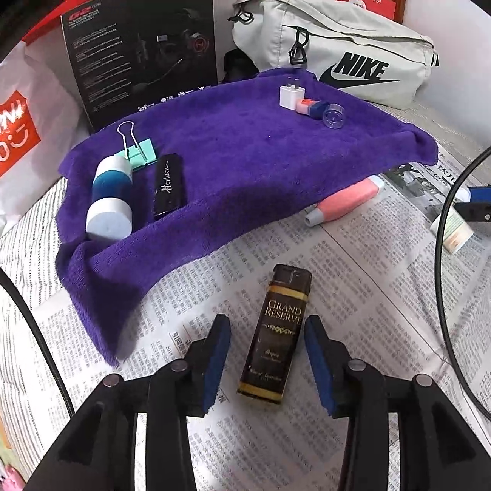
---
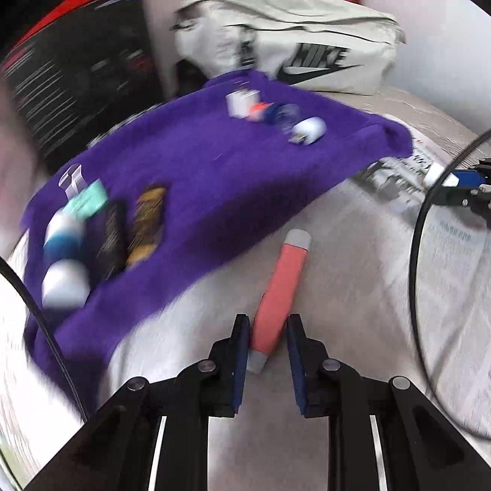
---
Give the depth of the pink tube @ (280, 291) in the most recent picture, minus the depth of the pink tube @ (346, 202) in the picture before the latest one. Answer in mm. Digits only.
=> -30
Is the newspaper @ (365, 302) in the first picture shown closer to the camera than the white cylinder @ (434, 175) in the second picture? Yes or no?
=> yes
